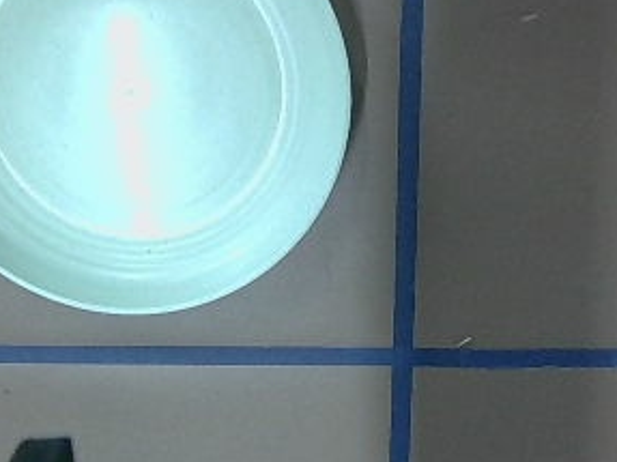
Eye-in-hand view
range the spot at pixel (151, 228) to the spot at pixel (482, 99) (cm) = 16
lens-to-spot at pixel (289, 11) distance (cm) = 43
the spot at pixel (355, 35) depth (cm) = 44
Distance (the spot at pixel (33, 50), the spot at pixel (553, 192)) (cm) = 24
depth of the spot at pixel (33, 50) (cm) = 44
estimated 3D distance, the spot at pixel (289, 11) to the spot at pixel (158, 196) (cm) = 10
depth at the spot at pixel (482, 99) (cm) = 45
